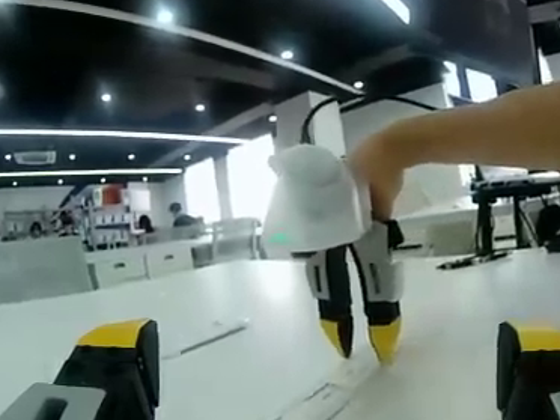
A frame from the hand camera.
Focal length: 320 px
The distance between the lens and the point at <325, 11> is 2557 mm.
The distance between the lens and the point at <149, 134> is 4463 mm.
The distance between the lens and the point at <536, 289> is 315 mm.
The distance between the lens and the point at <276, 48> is 3086 mm.
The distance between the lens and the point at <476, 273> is 477 mm.
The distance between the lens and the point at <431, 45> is 605 mm.
